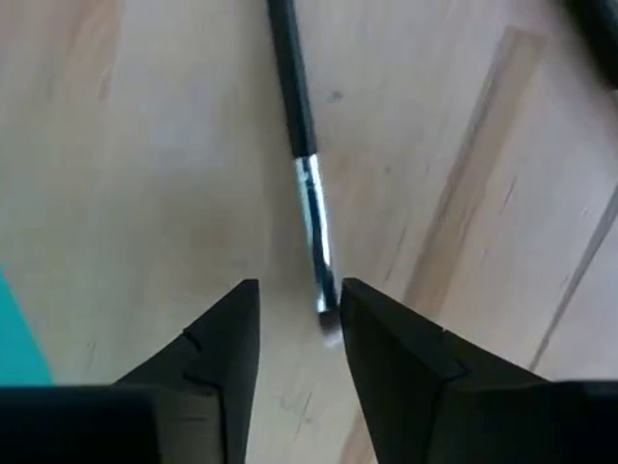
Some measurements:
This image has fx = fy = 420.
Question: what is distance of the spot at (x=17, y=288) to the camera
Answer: I'd say 10.5cm.

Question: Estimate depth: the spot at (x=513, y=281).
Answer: It's about 11.9cm away.

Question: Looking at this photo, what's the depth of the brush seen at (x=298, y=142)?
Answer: Its depth is about 10.2cm.

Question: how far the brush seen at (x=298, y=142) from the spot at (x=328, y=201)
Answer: It comes to 1.7cm.

